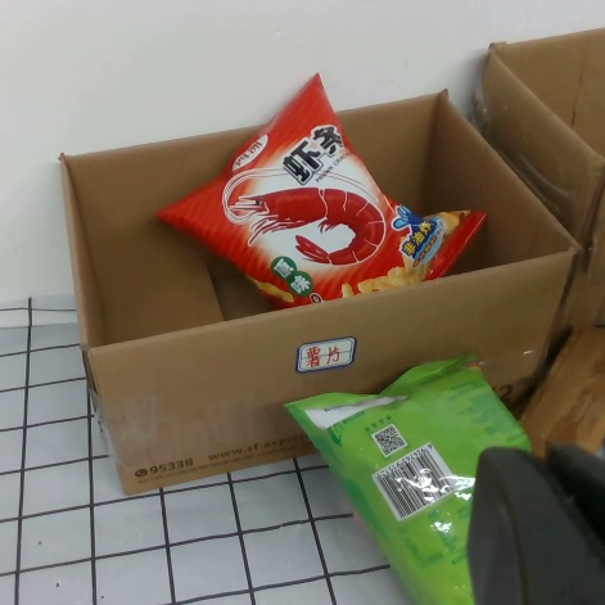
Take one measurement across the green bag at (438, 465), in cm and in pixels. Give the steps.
True span: about 10.3 cm
Edge pixels: (361, 517), (512, 417)
Span in pixels = sqrt((512 - 361)^2 + (517 - 417)^2) = 181 px
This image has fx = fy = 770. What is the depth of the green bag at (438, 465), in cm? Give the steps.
Distance = focal length * true span / span in pixels = 770 * 10.3 / 181 = 43.8 cm
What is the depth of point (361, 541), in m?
0.51
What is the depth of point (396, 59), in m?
0.61
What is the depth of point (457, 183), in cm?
62.2
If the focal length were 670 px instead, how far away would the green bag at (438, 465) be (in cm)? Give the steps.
Distance = focal length * true span / span in pixels = 670 * 10.3 / 181 = 38.1 cm
